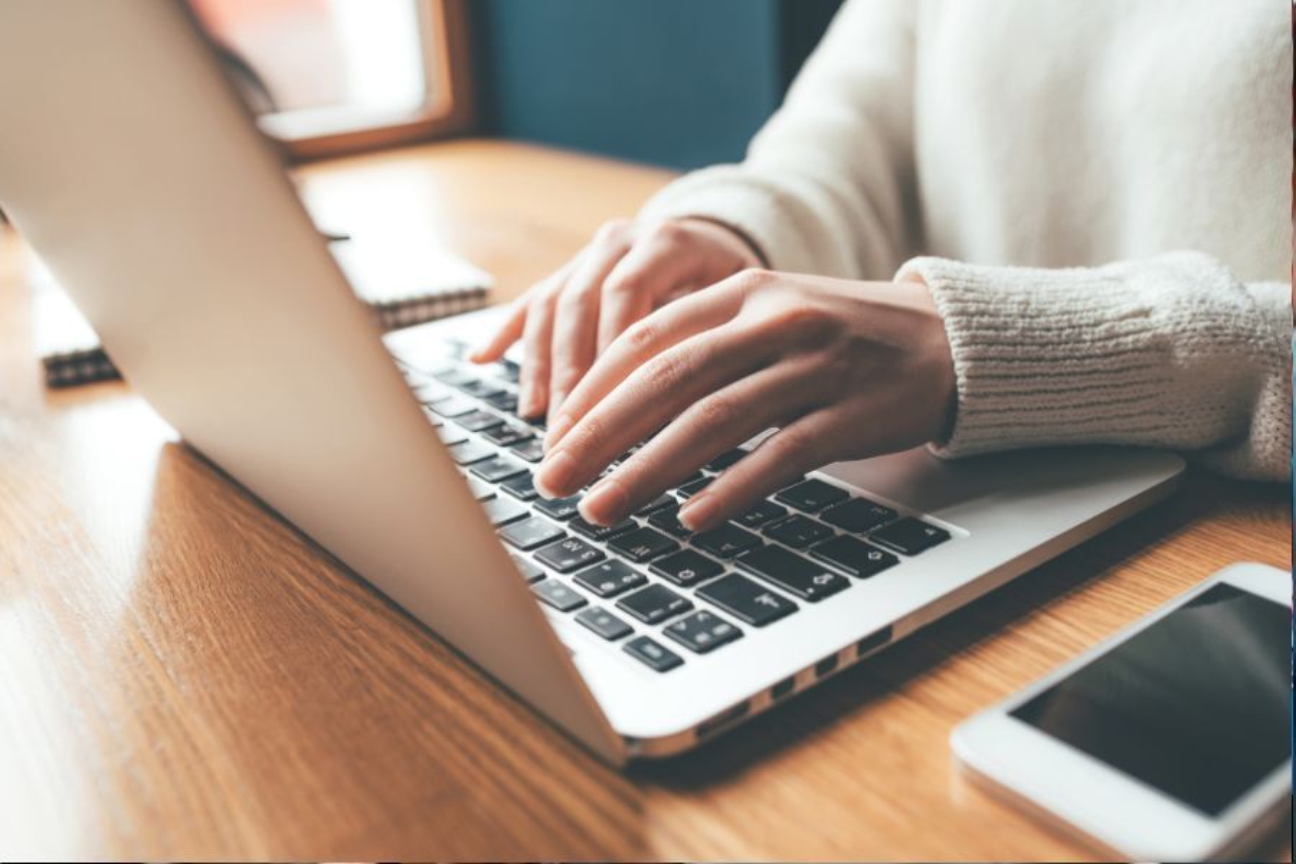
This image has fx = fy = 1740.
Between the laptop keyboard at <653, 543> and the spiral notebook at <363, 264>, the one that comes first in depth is the laptop keyboard.
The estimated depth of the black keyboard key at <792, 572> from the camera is 53.4cm.
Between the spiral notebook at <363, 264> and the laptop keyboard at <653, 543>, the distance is 44.3cm.
